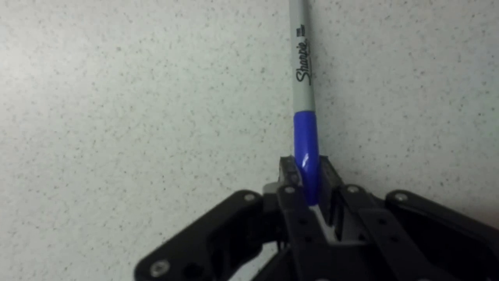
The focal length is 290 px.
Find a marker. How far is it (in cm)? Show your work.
Position in the image: (304, 102)
Endpoints: (293, 103), (314, 101)
Apparent span = √((314 − 293)² + (103 − 101)²) = 21 px
Actual span ≈ 1.2 cm
Depth = focal length × actual span ÷ apparent span = 290 × 1.2 ÷ 21 = 16.6 cm
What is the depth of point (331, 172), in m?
0.150
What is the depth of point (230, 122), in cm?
19.6
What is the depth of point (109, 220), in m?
0.210
